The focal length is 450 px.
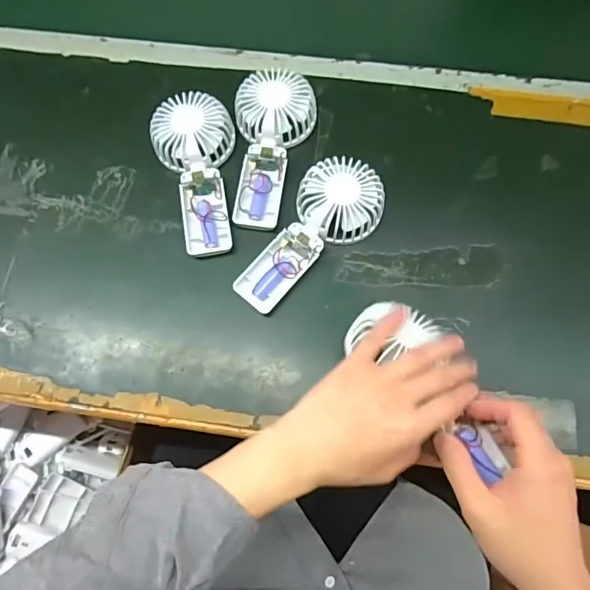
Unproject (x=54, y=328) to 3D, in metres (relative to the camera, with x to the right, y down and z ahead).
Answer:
(-0.241, 0.034, 0.454)

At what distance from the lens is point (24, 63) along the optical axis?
537 mm

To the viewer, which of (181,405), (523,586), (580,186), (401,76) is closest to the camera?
(523,586)

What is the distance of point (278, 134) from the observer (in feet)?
1.562

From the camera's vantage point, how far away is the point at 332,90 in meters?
0.516

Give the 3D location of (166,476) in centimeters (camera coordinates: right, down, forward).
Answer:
(-8.7, 12.2, 30.5)

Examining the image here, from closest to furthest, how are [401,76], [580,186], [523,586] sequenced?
[523,586]
[580,186]
[401,76]

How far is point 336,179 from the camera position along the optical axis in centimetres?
45.0

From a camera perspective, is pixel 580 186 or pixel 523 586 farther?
pixel 580 186

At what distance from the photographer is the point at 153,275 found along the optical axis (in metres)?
0.464

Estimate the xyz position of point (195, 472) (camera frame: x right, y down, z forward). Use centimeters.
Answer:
(-6.8, 12.3, 31.2)

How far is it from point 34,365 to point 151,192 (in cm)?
21.0

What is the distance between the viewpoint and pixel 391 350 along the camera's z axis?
1.194 feet

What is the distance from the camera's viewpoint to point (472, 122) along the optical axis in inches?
19.56

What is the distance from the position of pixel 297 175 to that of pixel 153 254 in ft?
0.565

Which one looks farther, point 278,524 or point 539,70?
point 539,70

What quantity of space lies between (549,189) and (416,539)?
0.391 meters

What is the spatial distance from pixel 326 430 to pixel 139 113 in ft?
1.373

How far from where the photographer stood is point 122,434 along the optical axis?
709mm

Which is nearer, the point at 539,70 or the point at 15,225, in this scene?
the point at 15,225

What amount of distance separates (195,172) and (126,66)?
0.611 feet

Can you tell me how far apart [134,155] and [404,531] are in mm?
504

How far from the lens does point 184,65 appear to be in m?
0.539
